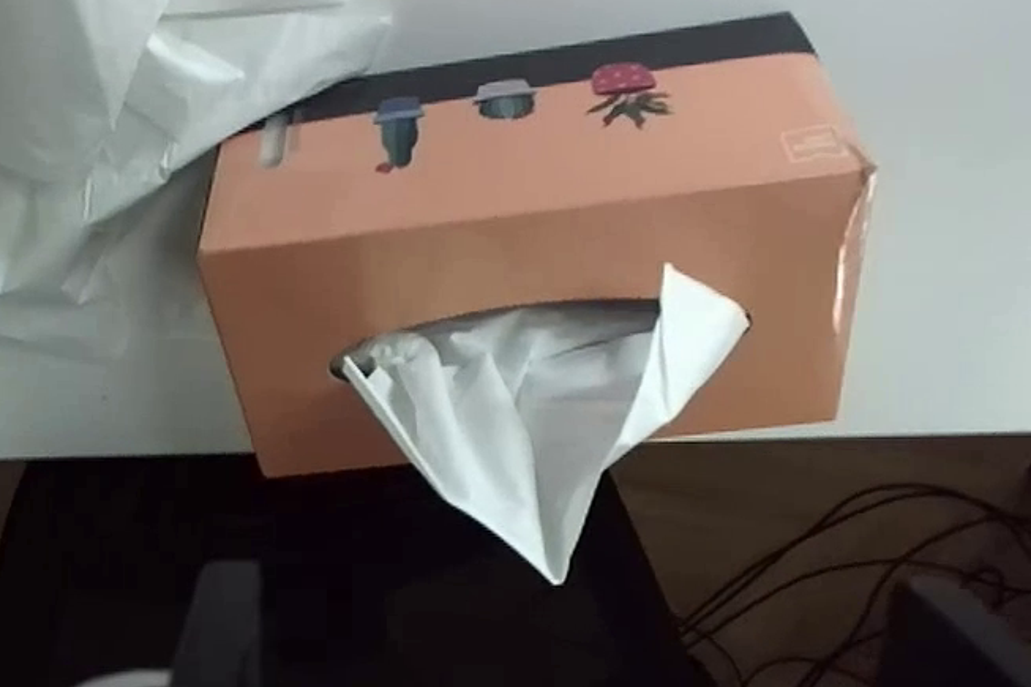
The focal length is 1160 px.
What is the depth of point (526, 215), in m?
0.399
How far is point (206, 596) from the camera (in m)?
0.146
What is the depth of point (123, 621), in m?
0.798
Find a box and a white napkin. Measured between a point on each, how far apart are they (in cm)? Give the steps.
Box: pixel (502, 180), depth ~ 41.2 cm
White napkin: pixel (517, 394), depth ~ 42.0 cm
Gap across the image ~ 7.6 cm
Depth gap = 42.0 - 41.2 = 0.8 cm
Total distance = sqrt(gap across the image**2 + depth gap**2) = sqrt(7.6**2 + 0.8**2) = 7.6 cm
